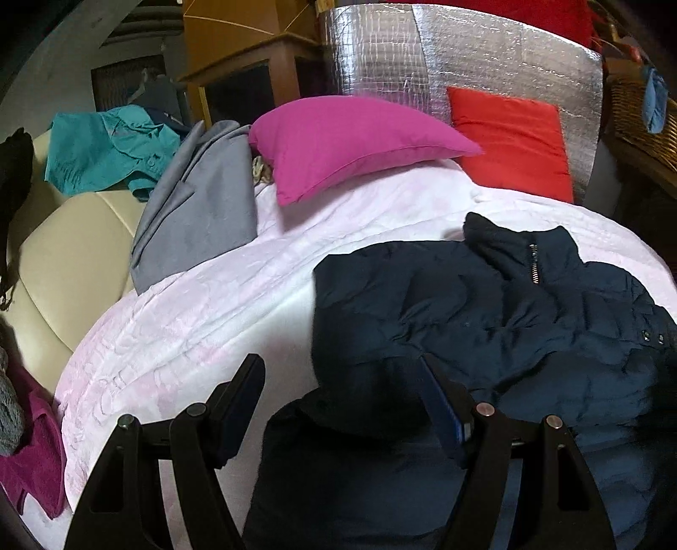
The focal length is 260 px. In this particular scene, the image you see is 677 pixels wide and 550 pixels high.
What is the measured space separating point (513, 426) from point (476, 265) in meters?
0.223

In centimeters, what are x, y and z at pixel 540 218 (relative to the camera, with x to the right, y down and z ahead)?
(40.2, -14.0, 38.5)

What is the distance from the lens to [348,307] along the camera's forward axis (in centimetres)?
21.6

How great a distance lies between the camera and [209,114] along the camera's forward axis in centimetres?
64.5

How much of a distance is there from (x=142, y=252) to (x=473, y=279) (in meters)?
0.512

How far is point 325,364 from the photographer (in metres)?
0.188

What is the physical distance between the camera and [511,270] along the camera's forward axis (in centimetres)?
22.7

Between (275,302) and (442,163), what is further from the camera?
(442,163)

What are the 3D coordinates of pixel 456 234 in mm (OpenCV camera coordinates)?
(185, -85, 368)

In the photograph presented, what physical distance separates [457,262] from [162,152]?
2.002 ft

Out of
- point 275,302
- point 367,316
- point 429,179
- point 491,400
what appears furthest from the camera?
point 429,179

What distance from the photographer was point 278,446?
16.2 cm

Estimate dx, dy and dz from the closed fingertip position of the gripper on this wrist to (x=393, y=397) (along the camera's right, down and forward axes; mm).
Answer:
(37, 36, 26)

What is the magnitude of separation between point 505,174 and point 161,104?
4197 millimetres

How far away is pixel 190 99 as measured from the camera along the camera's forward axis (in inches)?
23.68

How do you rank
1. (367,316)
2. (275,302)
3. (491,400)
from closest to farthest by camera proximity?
(491,400) → (367,316) → (275,302)

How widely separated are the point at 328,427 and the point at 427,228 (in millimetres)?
326

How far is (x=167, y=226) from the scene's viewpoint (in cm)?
38.8

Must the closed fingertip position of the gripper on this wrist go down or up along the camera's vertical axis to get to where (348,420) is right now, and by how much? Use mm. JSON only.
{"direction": "down", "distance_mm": 52}

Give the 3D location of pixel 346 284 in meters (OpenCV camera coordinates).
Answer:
(0.008, -0.004, 0.238)

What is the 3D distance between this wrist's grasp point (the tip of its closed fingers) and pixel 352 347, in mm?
60

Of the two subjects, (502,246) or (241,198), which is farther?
(241,198)

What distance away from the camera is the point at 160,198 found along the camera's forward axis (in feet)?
1.283

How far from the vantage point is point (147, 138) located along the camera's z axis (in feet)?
1.391

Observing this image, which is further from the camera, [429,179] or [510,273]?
[429,179]

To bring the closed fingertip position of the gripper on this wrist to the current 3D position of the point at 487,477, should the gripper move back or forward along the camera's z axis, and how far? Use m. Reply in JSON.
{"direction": "back", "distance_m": 0.088}

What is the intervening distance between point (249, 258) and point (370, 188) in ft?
0.778
